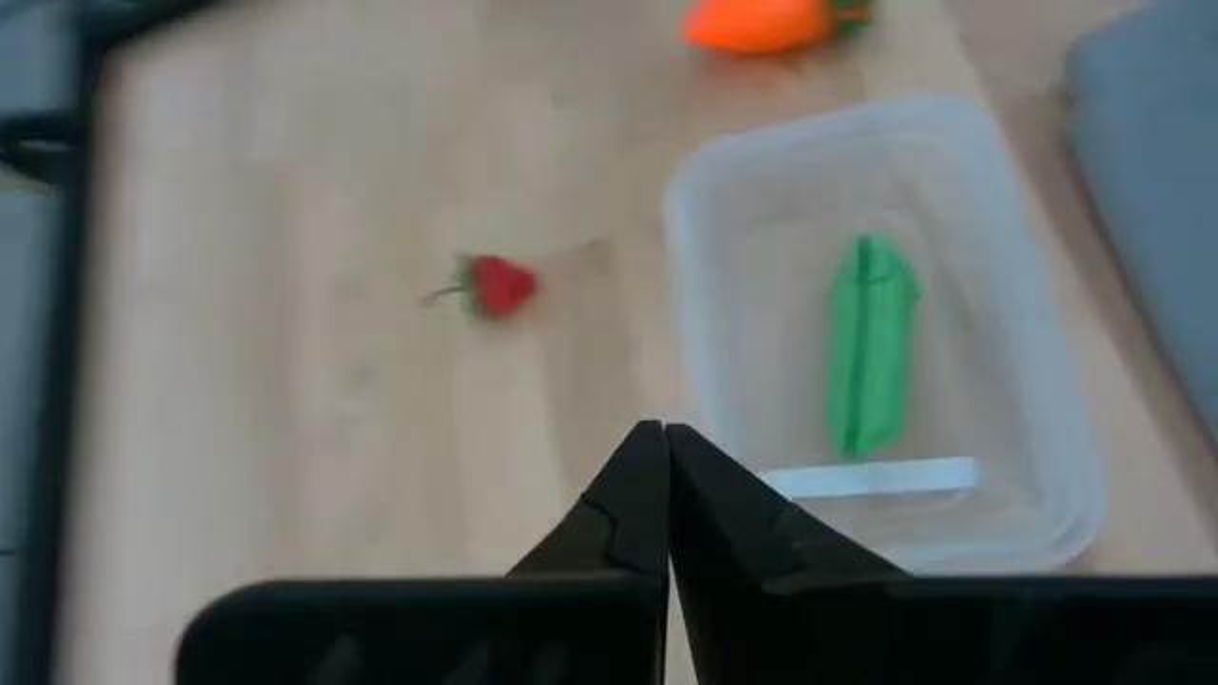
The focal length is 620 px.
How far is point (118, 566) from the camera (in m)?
0.33
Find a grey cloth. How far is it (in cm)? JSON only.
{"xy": [1144, 63], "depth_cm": 23.9}
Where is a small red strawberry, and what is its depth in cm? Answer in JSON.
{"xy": [497, 284], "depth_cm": 29.4}
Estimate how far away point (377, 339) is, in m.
0.33
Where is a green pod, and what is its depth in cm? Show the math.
Pixel: (872, 297)
Edges: (868, 452), (876, 237)
Apparent size = √((876 - 868)² + (452 - 237)²) = 215 px
True size ≈ 8.5 cm
Distance from the camera = focal length · true size / apparent size = 620 · 8.5 / 215 = 24.5 cm
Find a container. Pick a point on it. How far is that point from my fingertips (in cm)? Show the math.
Where the fingertips would meet: at (671, 455), depth ≈ 11.0 cm
Container: at (975, 501), depth ≈ 23.5 cm
Ahead = object depth - fingertip depth = 23.5 - 11.0 = 12.5 cm
Right of the fingertips ≈ 12.9 cm
Down from the fingertips ≈ 4.0 cm
Distance = √(ahead² + right² + down²) = √(12.5² + 12.9² + 4.0²) = 18.4 cm
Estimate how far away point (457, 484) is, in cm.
29.5
